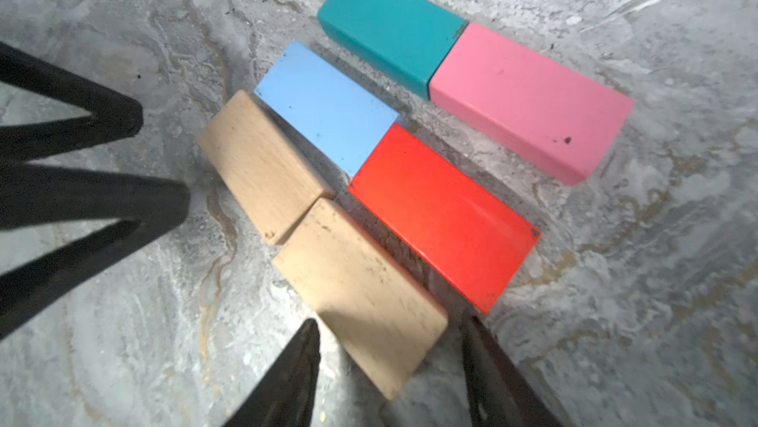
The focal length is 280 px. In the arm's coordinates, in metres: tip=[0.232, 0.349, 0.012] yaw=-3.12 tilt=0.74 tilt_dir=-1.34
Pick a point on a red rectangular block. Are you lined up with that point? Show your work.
Red rectangular block: at (457, 225)
Spot straight below the gripper: (394, 335)
Offset right in the image ≈ 0.022 m
Offset up in the image ≈ 0.033 m
Image right, in the arm's axes = (cos(yaw), sin(yaw)) = (cos(-3.12), sin(-3.12)) = (-1.000, -0.022)
Image up, in the arm's axes = (-sin(yaw), cos(yaw)) = (0.022, -1.000)
Move = offset right · image right + offset up · image up = 0.022 · (-1.000, -0.022) + 0.033 · (0.022, -1.000) = (-0.021, -0.033) m
New position = tip + move = (0.232, 0.349) + (-0.021, -0.033) = (0.211, 0.316) m
Distance to move = √((-0.021)² + (-0.033)²) = 0.039 m
Lined up (within 0.02 m)? 0.039 ≥ 0.02, so no
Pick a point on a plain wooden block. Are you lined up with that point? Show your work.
Plain wooden block: at (386, 320)
Spot straight below the gripper: (394, 335)
Offset right in the image ≈ -0.001 m
Offset up in the image ≈ 0.006 m
Image right, in the arm's axes = (cos(yaw), sin(yaw)) = (cos(-3.12), sin(-3.12)) = (-1.000, -0.022)
Image up, in the arm's axes = (-sin(yaw), cos(yaw)) = (0.022, -1.000)
Move = offset right · image right + offset up · image up = -0.001 · (-1.000, -0.022) + 0.006 · (0.022, -1.000) = (0.001, -0.006) m
New position = tip + move = (0.232, 0.349) + (0.001, -0.006) = (0.233, 0.343) m
Distance to move = √(0.001² + (-0.006)²) = 0.006 m
Lined up (within 0.02 m)? 0.006 < 0.02, so yes
